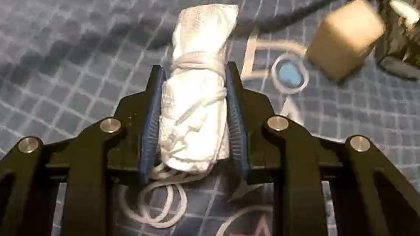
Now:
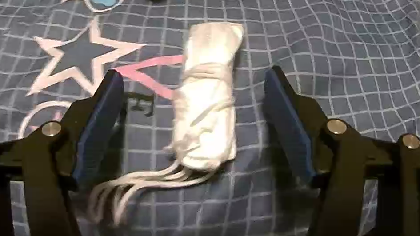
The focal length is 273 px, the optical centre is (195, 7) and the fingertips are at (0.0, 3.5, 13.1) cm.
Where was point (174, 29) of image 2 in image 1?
[363, 124]
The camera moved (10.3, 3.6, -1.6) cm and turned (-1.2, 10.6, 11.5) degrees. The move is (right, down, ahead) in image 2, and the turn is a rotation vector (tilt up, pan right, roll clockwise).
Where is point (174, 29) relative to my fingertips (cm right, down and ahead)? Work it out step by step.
In image 1: (363, 124)
Lens distortion: too large to triangulate
Estimated depth ≈ 17.2 cm
Right of the camera = (x - centre x) × depth / focal length = (174 - 195) × 17.2 / 273 = -1.3 cm
Down from the camera = (y - centre y) × depth / focal length = (29 - 7) × 17.2 / 273 = 1.4 cm
From the fingertips = (right, down, depth) - fingertips = (-1.3, 1.4, 17.2) - (0.0, 3.5, 13.1) = (-1.3, -2.1, 4.1) cm
If I closed now, would that point be between the fingertips? no
